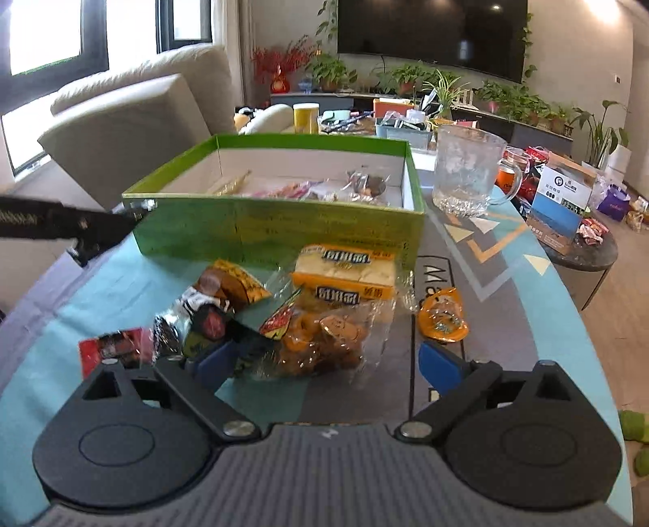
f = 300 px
Depth reading at the orange round packet @ column 442, row 314, in inches? Digits only. 7.6
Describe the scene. A black gripper reaches over a table with a blue and grey patterned cloth, where wrapped snacks lie in front of an open green box. A clear glass mug and other household items sit further back. Behind them are a pale armchair by the windows, many potted plants and a large wall-mounted screen.
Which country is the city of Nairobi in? Nairobi is in Kenya.
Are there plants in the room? Yes, several potted ones.
What's the distance to the point @ column 495, row 324 from the camera position, in inches? Digits only. 8.1
Camera distance of the yellow-labelled cake pack @ column 345, row 270, in inches? Digits only. 7.9
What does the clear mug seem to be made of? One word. Glass
